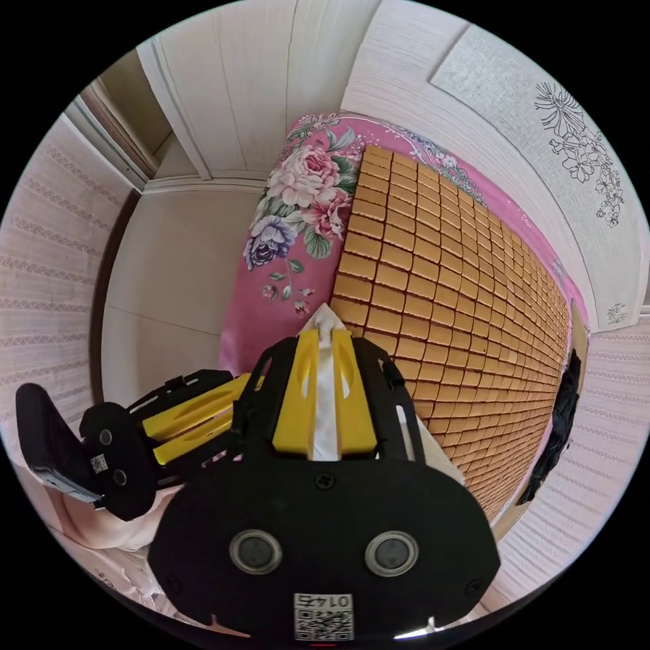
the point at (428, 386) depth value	7.8 in
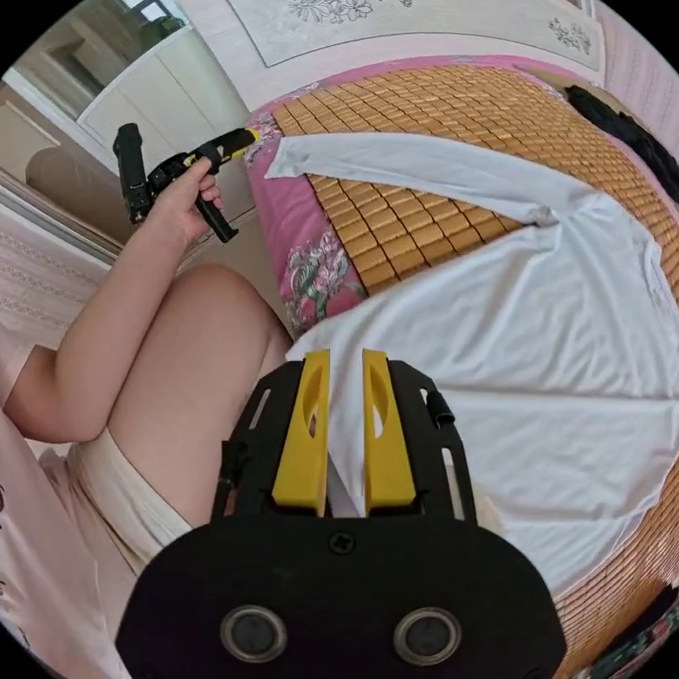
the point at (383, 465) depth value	2.6 in
